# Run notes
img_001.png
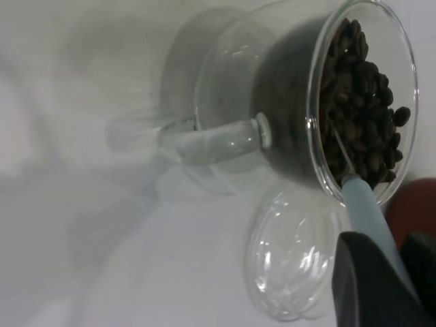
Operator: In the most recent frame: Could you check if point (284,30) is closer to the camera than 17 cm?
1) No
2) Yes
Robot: 1
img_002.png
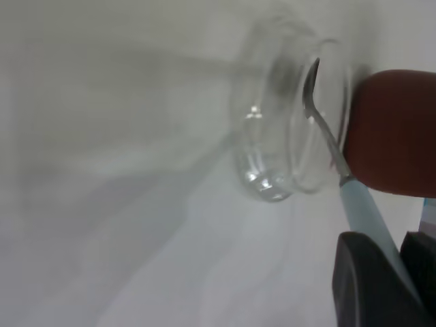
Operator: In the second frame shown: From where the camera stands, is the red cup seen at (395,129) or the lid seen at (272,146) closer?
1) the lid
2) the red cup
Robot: 1
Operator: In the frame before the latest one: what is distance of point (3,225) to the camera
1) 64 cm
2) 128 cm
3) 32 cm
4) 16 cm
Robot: 4
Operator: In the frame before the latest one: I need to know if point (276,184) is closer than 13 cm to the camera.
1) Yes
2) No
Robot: 2
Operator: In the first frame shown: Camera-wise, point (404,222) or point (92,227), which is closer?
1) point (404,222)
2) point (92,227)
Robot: 2
